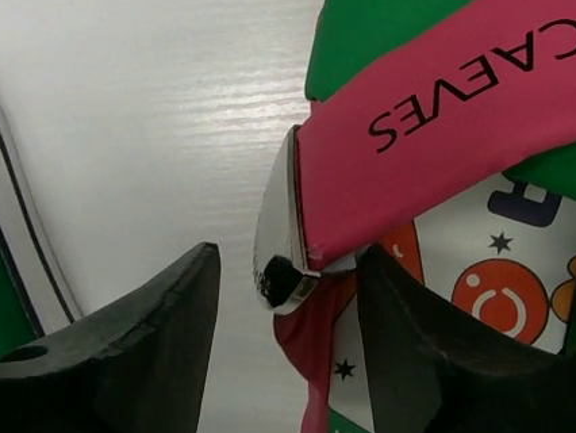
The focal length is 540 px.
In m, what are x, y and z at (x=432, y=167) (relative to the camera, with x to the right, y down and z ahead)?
(0.029, -0.010, 0.106)

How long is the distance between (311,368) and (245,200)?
0.075 m

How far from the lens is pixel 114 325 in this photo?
0.090 metres

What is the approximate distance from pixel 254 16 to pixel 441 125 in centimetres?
11.7

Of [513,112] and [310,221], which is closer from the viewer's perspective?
[513,112]

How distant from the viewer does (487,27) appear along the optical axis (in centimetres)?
10.7

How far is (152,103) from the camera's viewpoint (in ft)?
0.709

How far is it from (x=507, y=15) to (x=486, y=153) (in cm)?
3.1

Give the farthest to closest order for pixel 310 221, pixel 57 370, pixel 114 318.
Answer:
pixel 310 221 → pixel 114 318 → pixel 57 370

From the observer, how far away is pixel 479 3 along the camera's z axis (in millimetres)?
111

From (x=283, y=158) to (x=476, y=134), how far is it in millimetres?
54

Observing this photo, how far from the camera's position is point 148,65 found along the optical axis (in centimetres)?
21.5

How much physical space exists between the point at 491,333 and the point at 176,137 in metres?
0.160

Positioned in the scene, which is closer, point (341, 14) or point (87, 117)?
point (341, 14)

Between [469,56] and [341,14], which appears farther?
[341,14]

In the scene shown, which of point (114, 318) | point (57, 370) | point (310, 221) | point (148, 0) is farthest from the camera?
point (148, 0)

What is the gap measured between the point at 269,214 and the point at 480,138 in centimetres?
5.9

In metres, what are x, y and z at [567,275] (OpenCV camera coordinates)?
(0.076, 0.016, 0.143)

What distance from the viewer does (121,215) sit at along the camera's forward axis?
22.6 centimetres

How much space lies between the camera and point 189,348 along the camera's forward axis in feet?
0.382

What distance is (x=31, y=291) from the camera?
0.710 ft

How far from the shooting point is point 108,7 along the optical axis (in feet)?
0.713

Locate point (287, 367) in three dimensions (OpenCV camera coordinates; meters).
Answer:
(0.000, 0.058, 0.210)
